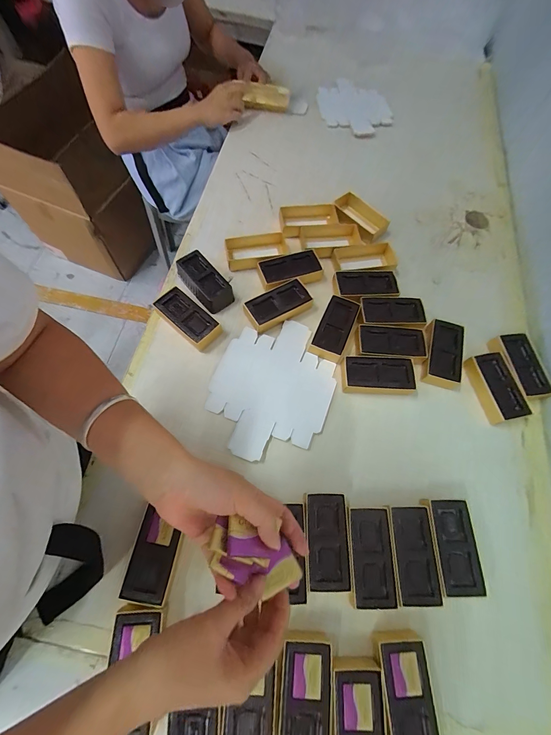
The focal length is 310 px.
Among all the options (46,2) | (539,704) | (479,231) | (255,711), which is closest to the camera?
(255,711)

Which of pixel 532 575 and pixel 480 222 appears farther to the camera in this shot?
pixel 480 222

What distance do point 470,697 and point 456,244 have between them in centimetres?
73.9

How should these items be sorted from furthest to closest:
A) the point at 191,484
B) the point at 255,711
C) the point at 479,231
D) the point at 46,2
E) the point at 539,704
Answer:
the point at 46,2, the point at 479,231, the point at 539,704, the point at 255,711, the point at 191,484

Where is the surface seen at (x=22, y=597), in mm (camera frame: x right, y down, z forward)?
(-229, 208, 279)

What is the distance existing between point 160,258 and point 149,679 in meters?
1.491

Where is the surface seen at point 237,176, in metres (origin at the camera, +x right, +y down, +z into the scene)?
(-0.088, -0.437, 0.708)

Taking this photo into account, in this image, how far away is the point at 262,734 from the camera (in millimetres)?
331

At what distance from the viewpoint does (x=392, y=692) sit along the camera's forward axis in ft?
1.141

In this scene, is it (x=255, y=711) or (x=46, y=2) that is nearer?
(x=255, y=711)

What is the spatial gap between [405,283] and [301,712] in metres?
0.653

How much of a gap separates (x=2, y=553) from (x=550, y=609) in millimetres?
638

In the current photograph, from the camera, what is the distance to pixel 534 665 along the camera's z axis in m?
0.389

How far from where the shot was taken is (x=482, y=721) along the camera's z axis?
36.5 cm

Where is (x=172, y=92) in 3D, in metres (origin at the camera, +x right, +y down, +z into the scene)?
(-0.280, -0.747, 0.839)

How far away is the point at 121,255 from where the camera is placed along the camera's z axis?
4.354ft

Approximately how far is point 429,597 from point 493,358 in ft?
1.227

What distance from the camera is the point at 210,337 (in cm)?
53.1

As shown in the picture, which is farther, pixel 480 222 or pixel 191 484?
pixel 480 222

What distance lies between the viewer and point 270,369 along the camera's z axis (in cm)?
52.0

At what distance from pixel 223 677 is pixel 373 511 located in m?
0.273

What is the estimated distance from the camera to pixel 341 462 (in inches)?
18.90

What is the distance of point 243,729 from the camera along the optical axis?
0.331m
